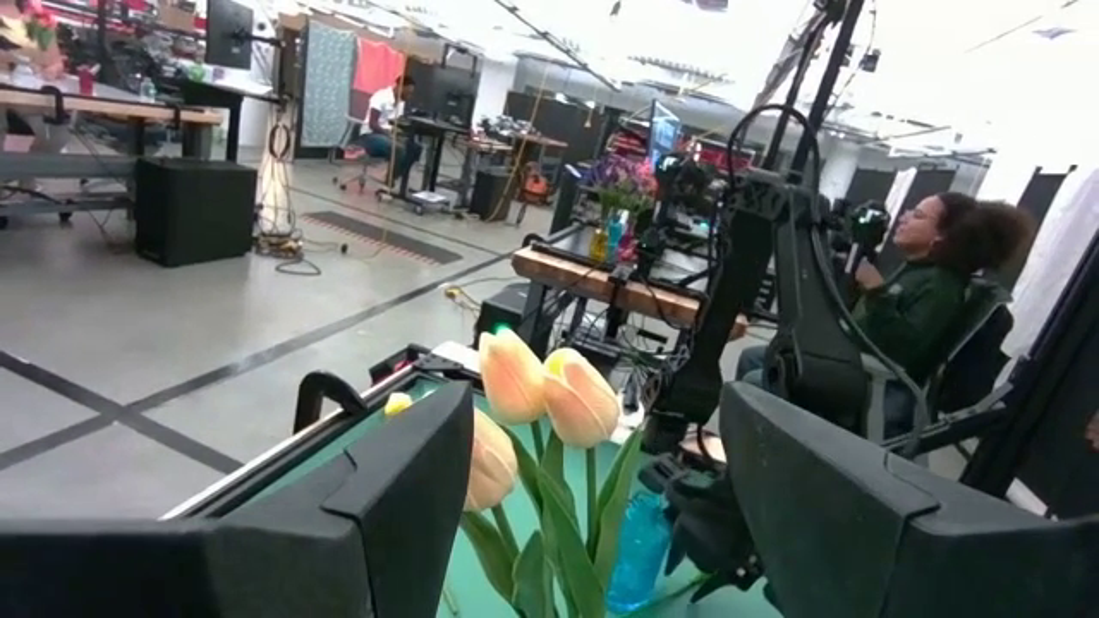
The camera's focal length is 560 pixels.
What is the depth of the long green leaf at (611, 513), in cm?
26.8
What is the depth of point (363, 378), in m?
2.554
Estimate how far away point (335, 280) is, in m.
3.597
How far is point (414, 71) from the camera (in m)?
5.361
